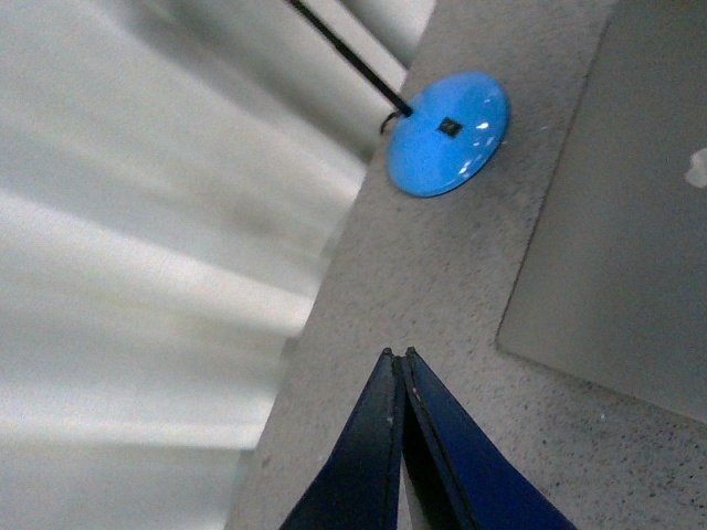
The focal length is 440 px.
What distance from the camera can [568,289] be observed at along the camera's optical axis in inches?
12.14

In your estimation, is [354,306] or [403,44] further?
[403,44]

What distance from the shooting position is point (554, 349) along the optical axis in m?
0.30

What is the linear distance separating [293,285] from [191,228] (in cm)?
12.8

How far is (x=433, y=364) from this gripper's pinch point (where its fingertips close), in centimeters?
28.2

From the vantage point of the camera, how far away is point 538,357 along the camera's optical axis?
30.7 centimetres

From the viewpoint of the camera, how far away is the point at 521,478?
0.213 feet

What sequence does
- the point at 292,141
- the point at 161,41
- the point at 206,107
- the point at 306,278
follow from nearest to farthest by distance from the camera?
the point at 161,41 < the point at 206,107 < the point at 292,141 < the point at 306,278

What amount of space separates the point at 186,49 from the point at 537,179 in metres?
0.32

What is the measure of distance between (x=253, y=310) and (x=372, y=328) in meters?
0.13

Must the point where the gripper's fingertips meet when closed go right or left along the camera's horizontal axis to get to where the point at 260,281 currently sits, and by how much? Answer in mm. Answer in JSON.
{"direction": "left", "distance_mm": 105}

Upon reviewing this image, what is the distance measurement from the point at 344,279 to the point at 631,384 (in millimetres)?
294

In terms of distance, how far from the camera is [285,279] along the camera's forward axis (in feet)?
1.58

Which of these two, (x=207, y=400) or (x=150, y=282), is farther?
(x=207, y=400)

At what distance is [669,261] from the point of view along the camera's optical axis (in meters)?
0.27

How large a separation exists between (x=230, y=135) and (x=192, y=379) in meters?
0.25

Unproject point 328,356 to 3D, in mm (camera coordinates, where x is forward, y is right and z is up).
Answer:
(467, -26, -89)

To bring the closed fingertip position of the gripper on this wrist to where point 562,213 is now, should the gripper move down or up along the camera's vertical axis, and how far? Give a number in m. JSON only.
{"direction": "up", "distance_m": 0.065}

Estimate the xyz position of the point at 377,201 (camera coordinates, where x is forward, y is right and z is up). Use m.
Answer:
(0.494, 0.027, 0.078)

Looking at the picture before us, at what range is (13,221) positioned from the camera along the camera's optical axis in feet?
1.02

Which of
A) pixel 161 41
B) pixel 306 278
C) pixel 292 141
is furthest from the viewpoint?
pixel 306 278

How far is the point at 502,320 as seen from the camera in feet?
1.11

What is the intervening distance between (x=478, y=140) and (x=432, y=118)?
5.7 centimetres

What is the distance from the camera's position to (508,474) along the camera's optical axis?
0.07 meters

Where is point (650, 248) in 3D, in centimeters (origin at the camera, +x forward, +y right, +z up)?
(28.0, 19.0, 1.4)

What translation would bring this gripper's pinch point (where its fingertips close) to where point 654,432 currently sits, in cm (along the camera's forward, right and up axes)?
(15.0, 16.5, -7.1)
